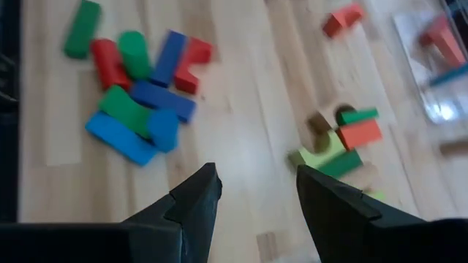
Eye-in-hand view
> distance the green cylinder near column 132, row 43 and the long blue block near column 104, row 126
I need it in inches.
Approximately 4 in.
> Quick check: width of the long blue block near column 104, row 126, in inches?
Approximately 1 in.
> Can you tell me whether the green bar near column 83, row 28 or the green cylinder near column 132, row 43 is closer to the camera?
The green cylinder.
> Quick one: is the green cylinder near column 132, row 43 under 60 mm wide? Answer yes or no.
Yes.
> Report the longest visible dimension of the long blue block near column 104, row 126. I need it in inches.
Approximately 3 in.
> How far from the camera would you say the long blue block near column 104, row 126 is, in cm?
Approximately 25 cm.
